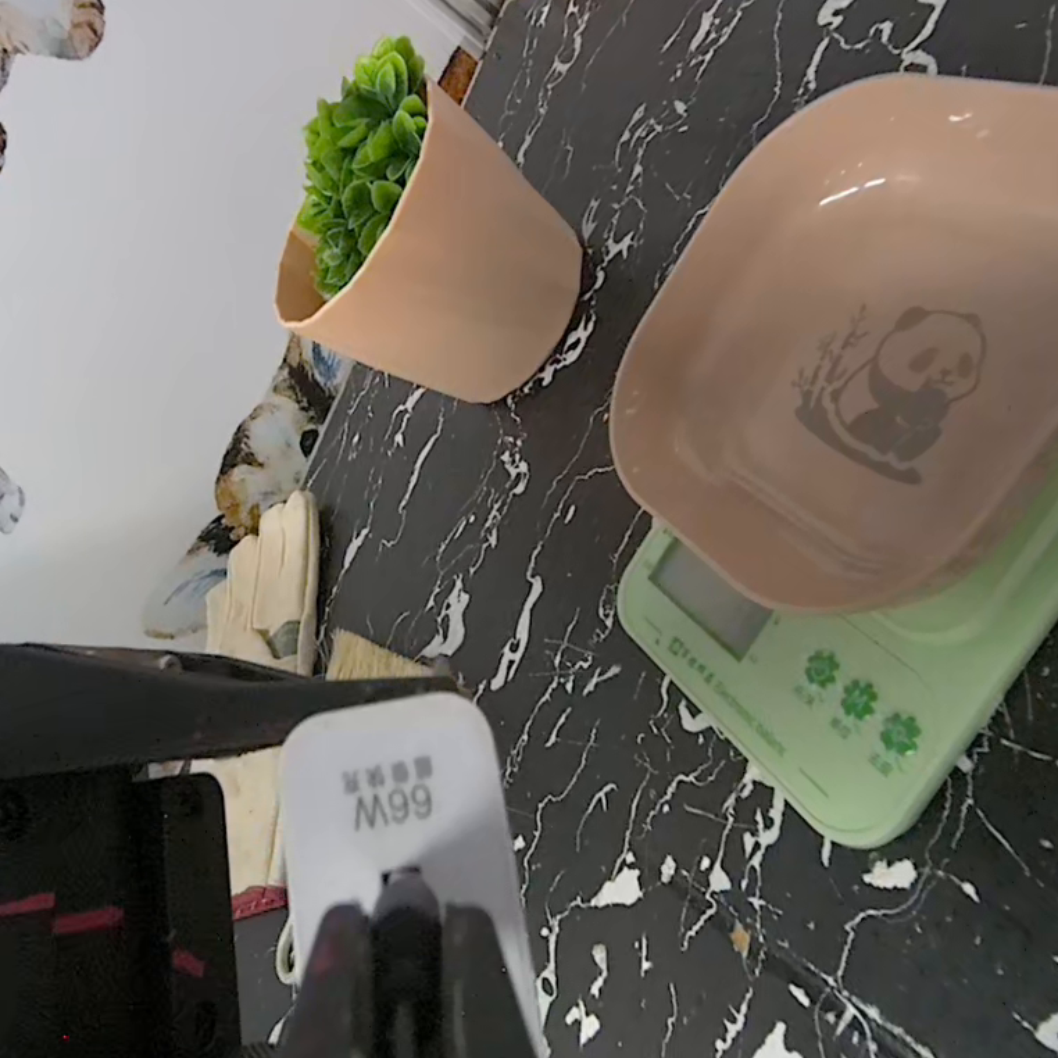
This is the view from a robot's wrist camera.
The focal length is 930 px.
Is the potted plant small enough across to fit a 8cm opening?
no
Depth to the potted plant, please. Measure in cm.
43cm
